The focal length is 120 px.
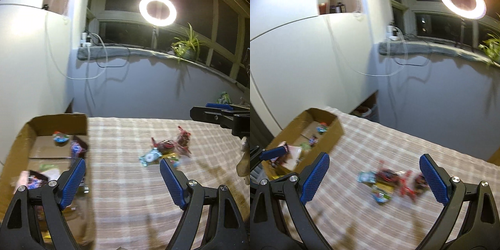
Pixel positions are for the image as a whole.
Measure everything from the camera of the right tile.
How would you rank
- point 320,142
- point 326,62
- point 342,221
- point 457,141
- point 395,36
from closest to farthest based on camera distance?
point 342,221, point 320,142, point 326,62, point 395,36, point 457,141

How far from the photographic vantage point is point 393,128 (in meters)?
0.971

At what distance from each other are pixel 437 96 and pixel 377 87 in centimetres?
40.1

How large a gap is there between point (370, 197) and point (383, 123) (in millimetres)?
813

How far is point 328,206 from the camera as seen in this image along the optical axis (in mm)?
197

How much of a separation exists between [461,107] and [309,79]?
742 mm

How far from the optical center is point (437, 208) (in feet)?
0.554

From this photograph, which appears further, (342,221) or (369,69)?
(369,69)

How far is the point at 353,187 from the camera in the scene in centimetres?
23.1

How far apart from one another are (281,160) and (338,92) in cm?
39.6

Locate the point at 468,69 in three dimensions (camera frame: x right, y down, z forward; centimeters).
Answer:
(43.7, -25.6, 38.0)

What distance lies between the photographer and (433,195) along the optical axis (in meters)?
0.192

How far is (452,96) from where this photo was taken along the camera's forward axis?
520 mm

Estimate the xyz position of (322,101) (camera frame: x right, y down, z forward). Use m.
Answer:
(-0.227, -0.100, 0.475)

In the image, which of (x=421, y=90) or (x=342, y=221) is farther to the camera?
(x=421, y=90)

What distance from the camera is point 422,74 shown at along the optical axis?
553 mm

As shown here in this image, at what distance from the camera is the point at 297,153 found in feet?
0.863
